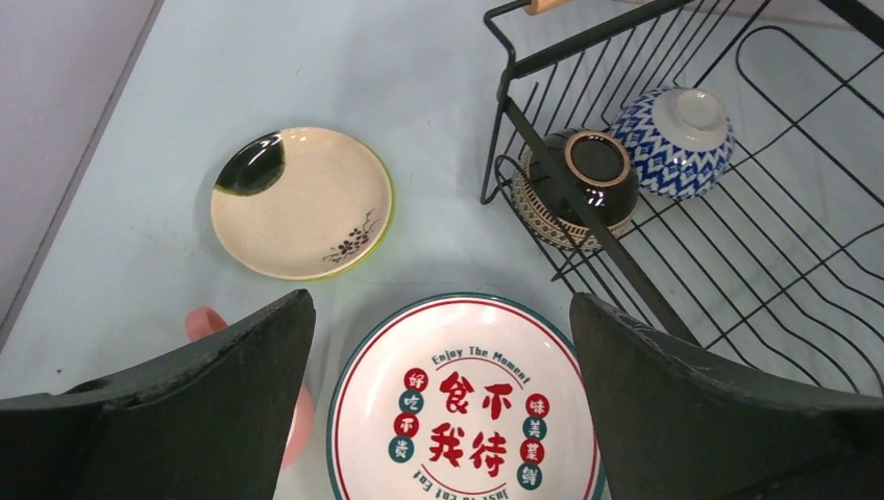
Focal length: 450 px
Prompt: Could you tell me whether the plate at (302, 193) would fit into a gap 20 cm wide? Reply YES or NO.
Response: YES

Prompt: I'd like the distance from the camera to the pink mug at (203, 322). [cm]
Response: From the lens, the pink mug at (203, 322) is about 28 cm away.

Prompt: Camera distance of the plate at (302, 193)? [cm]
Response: The range from the camera to the plate at (302, 193) is 41 cm.

